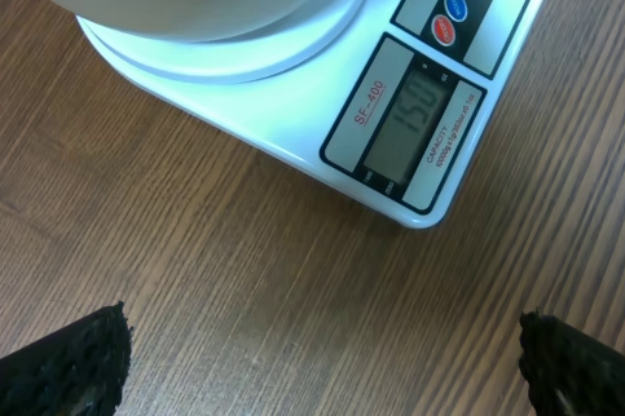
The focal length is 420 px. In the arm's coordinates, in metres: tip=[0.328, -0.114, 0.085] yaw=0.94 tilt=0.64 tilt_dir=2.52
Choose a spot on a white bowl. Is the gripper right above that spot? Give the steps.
White bowl: at (206, 3)
Spot straight below the gripper: (333, 297)
Error right in the image ≈ -0.036 m
Error up in the image ≈ 0.088 m
Image right, in the arm's axes = (cos(yaw), sin(yaw)) = (cos(0.94), sin(0.94)) = (0.590, 0.808)
Image up, in the arm's axes = (-sin(yaw), cos(yaw)) = (-0.808, 0.590)
Move = error right * image right + error up * image up = -0.036 * (0.590, 0.808) + 0.088 * (-0.808, 0.590) = (-0.092, 0.023) m
New position = tip + move = (0.328, -0.114) + (-0.092, 0.023) = (0.236, -0.091) m
Distance to move = sqrt((-0.092)^2 + 0.023^2) = 0.095 m
Lined up (within 0.02 m)? 0.095 >= 0.02, so no
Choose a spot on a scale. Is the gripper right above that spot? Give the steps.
Scale: at (355, 88)
Spot straight below the gripper: (333, 297)
Error right in the image ≈ 0.009 m
Error up in the image ≈ 0.092 m
Image right, in the arm's axes = (cos(yaw), sin(yaw)) = (cos(0.94), sin(0.94)) = (0.590, 0.808)
Image up, in the arm's axes = (-sin(yaw), cos(yaw)) = (-0.808, 0.590)
Move = error right * image right + error up * image up = 0.009 * (0.590, 0.808) + 0.092 * (-0.808, 0.590) = (-0.069, 0.062) m
New position = tip + move = (0.328, -0.114) + (-0.069, 0.062) = (0.259, -0.052) m
Distance to move = sqrt((-0.069)^2 + 0.062^2) = 0.093 m
Lined up (within 0.02 m)? 0.093 >= 0.02, so no
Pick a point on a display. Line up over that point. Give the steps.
Display: at (406, 127)
Spot straight below the gripper: (333, 297)
Error right in the image ≈ 0.033 m
Error up in the image ≈ 0.076 m
Image right, in the arm's axes = (cos(yaw), sin(yaw)) = (cos(0.94), sin(0.94)) = (0.590, 0.808)
Image up, in the arm's axes = (-sin(yaw), cos(yaw)) = (-0.808, 0.590)
Move = error right * image right + error up * image up = 0.033 * (0.590, 0.808) + 0.076 * (-0.808, 0.590) = (-0.042, 0.072) m
New position = tip + move = (0.328, -0.114) + (-0.042, 0.072) = (0.286, -0.042) m
Distance to move = sqrt((-0.042)^2 + 0.072^2) = 0.083 m
Already lined up (within 0.02 m)? 0.083 >= 0.02, so no
